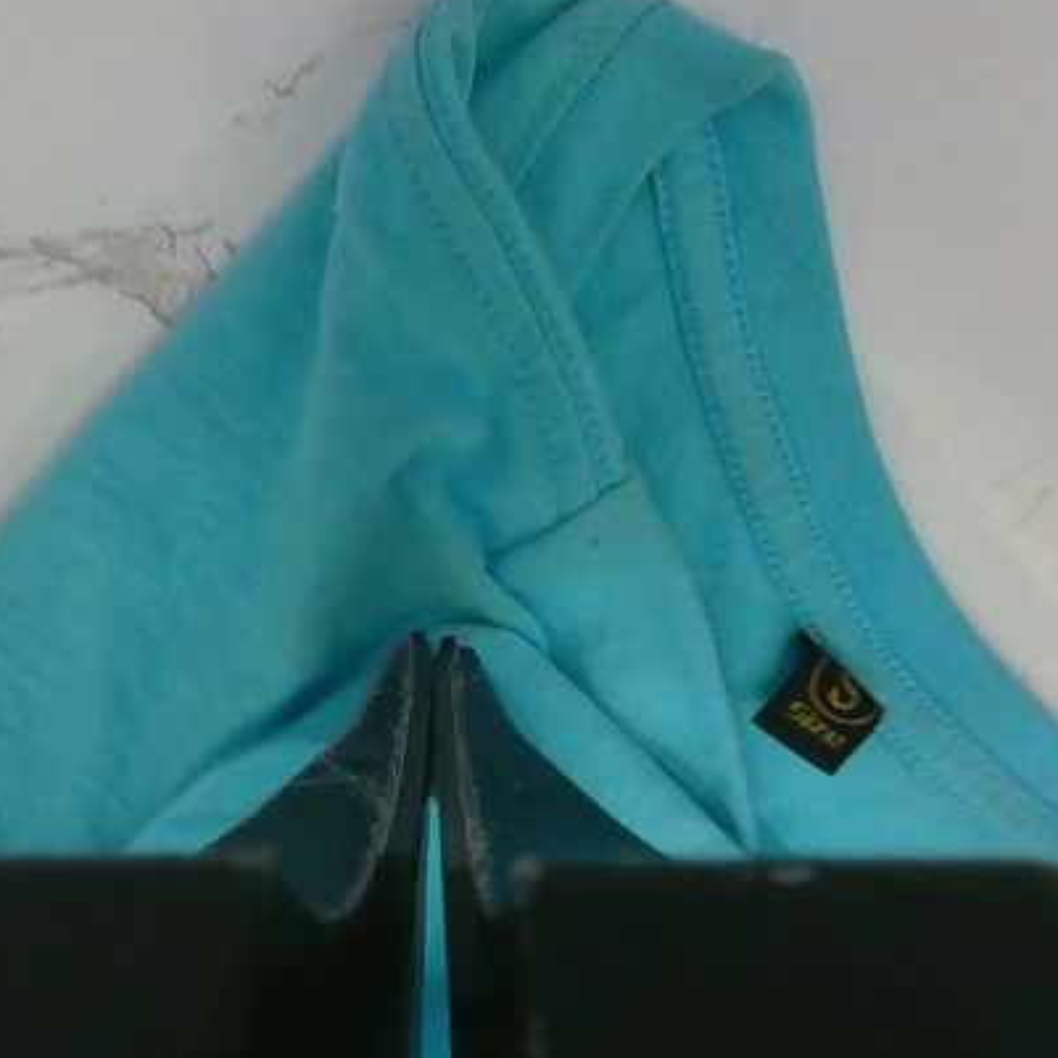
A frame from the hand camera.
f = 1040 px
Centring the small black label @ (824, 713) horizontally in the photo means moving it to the left.
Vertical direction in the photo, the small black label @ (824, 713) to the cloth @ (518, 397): up.
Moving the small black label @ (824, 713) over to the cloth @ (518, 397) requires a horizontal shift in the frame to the left.
